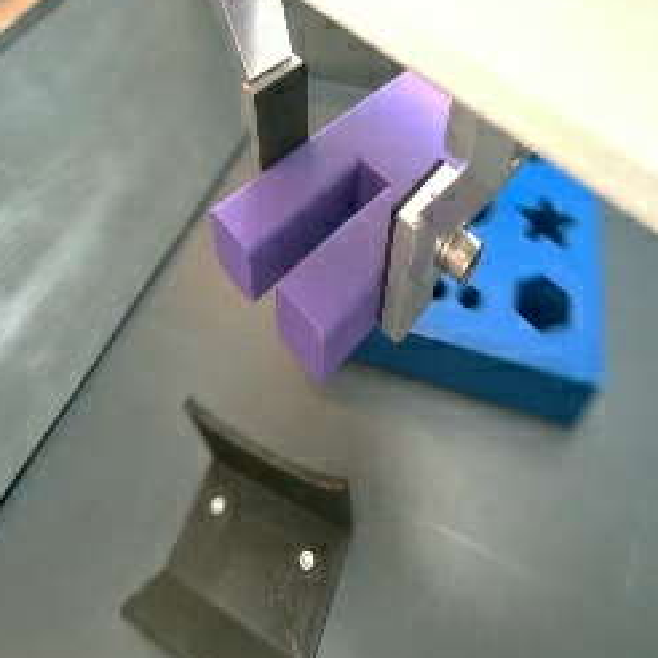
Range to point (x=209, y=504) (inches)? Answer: The camera is 12.6 inches from point (x=209, y=504).
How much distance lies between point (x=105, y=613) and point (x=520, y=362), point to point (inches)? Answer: Straight line: 13.0 inches.
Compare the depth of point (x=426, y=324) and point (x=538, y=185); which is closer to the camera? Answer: I'd say point (x=426, y=324).
